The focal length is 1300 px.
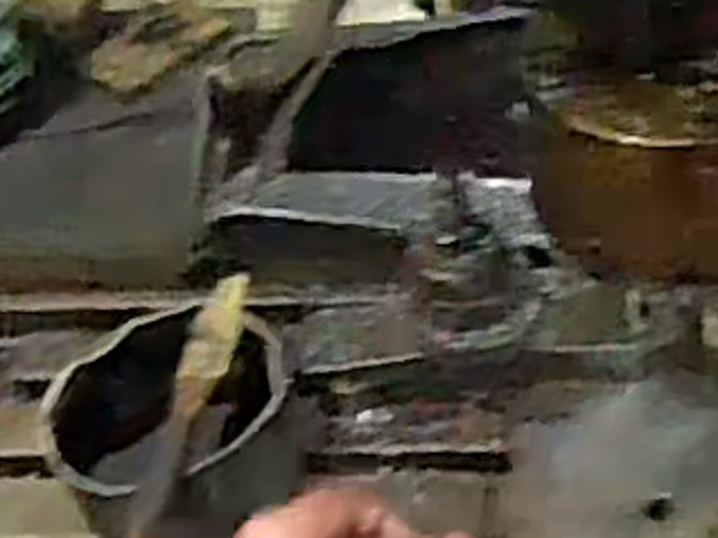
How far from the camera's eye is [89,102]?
161.7 centimetres

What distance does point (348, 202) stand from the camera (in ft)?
2.594

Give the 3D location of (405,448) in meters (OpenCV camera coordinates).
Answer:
(0.022, 0.084, 0.617)

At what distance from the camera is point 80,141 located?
5.308 ft

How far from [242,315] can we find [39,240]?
3.367 feet

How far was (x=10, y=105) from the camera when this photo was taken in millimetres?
1594

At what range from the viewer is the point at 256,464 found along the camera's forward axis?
0.614 metres

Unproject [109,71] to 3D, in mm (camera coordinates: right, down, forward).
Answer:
(-309, -246, 1622)

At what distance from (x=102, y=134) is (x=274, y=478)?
1077 mm

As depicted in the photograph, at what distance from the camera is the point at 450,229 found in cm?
58.0

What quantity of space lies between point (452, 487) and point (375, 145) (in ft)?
1.252

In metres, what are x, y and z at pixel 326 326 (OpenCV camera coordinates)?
(-0.016, 0.029, 0.663)

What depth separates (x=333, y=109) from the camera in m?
0.921

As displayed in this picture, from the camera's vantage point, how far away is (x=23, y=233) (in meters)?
1.597

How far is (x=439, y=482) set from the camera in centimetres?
60.2
